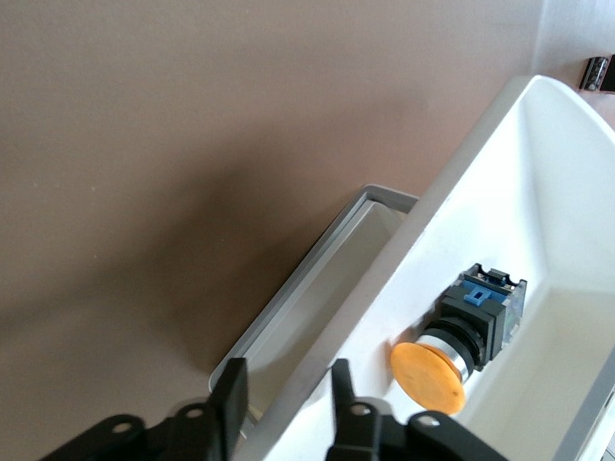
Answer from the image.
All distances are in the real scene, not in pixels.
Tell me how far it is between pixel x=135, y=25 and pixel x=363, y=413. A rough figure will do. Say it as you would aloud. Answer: eleven inches
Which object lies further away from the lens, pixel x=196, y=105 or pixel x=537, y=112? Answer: pixel x=196, y=105
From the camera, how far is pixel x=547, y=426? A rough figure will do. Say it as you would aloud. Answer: ten inches
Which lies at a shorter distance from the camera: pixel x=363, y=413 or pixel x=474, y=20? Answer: pixel x=363, y=413
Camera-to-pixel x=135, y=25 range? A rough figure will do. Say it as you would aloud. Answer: ten inches
